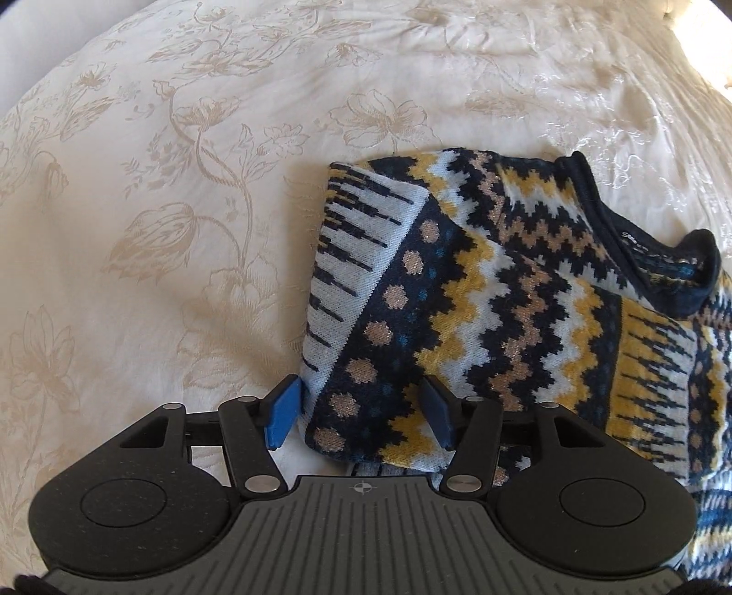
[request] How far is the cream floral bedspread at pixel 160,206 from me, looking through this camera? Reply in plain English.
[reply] About 17.5 centimetres.
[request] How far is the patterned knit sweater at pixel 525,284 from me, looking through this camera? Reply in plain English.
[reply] About 16.5 centimetres.
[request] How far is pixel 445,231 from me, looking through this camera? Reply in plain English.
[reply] About 17.0 centimetres.
